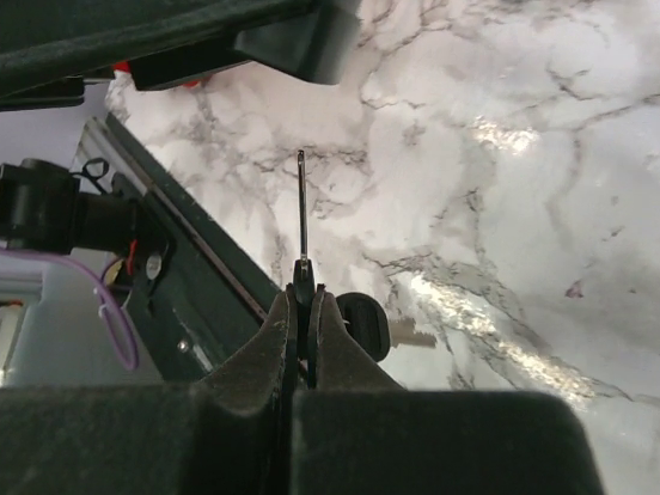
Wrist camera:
Depth-wise, of the point at column 218, row 273 and the point at column 645, row 404, the nearer is the point at column 645, row 404.
The segment joining the point at column 541, row 212 and the point at column 465, row 274 has a length of 4.9 centimeters.
Comparing the point at column 212, row 95 with the point at column 377, row 234, the object at greater depth is the point at column 212, row 95.
The camera depth at the point at column 450, row 188 is 26.2 centimeters.
The camera sees the point at column 541, row 212 at a depth of 22.5 centimeters.
Judging by eye, the point at column 465, row 274 is 24.9 centimeters from the camera.
